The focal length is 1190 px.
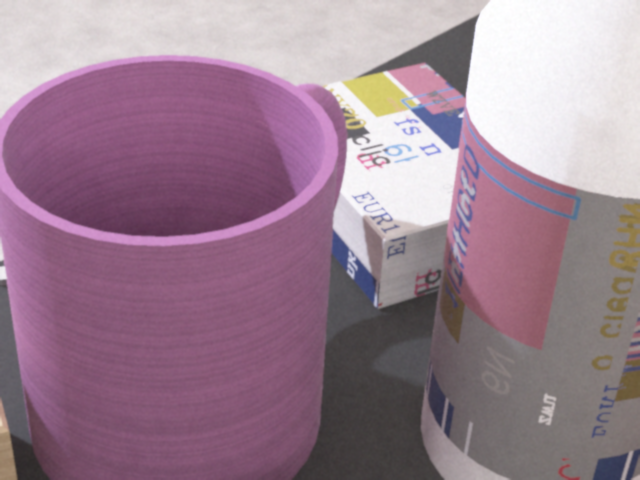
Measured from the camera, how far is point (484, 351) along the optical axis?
28.5 cm

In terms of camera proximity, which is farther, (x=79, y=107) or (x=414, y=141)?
(x=414, y=141)

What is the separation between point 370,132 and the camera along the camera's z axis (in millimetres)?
403

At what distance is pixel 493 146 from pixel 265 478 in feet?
0.357

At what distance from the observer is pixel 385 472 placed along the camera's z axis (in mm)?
321

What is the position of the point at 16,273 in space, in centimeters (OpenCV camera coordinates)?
(-7.0, 0.8, 27.3)

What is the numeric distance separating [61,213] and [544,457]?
0.141 m

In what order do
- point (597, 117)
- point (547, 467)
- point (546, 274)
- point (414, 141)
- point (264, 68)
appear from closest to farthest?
1. point (597, 117)
2. point (546, 274)
3. point (547, 467)
4. point (414, 141)
5. point (264, 68)

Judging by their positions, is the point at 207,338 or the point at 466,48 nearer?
the point at 207,338

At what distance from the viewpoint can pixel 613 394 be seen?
0.278 metres

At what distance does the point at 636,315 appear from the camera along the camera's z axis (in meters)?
0.263

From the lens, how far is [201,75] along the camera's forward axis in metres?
0.312

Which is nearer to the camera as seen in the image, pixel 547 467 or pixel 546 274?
pixel 546 274

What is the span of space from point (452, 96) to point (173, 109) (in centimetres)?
13.8

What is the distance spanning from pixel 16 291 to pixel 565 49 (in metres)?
0.137

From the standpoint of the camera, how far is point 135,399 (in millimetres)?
276

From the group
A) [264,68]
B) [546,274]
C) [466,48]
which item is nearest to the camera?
[546,274]

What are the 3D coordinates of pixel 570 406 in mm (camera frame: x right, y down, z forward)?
(59, 39, 281)

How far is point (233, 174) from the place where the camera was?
12.92 inches

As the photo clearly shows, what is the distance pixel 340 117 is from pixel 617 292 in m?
0.110

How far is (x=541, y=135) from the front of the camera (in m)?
0.244

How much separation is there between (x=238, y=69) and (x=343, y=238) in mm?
92

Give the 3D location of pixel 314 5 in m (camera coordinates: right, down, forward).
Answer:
(-0.009, -0.380, 1.920)
